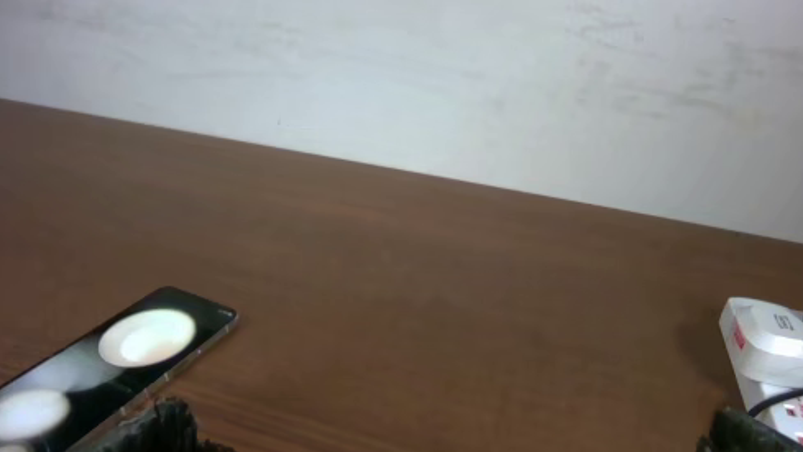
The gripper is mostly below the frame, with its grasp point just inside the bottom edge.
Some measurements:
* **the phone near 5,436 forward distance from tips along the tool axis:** 5.4 inches
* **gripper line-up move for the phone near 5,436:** Left: 9.4 inches / down: 5.6 inches
